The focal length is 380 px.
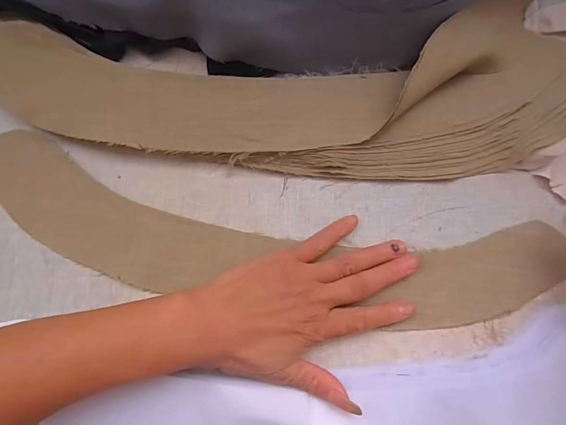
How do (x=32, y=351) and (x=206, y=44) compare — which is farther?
(x=206, y=44)

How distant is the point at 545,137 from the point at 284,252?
0.218 m

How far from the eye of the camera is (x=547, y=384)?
0.924 ft

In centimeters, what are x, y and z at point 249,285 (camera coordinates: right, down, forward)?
(-2.3, 5.0, 25.9)

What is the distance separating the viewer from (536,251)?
12.16 inches

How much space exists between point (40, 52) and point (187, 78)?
11.7 centimetres

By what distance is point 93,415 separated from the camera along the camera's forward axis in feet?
0.809

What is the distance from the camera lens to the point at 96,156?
29.0 centimetres

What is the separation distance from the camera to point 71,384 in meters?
0.203

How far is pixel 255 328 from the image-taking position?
9.89 inches

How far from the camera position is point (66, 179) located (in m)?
0.283

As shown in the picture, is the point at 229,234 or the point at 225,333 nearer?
the point at 225,333

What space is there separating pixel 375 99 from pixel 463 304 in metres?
0.170

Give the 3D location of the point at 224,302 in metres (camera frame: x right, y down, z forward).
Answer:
(-0.039, 0.060, 0.251)

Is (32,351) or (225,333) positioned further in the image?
(225,333)

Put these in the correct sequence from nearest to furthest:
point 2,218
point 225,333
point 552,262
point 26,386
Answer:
point 26,386, point 225,333, point 2,218, point 552,262

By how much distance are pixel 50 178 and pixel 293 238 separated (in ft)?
0.638

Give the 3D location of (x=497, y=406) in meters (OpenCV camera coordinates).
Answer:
(0.148, 0.134, 0.274)

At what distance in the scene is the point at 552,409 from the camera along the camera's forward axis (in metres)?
0.279

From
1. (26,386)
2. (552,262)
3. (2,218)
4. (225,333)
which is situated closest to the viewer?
(26,386)

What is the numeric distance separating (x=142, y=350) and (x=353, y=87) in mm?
242

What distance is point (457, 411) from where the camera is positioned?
27.0 centimetres

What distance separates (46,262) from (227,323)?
151mm
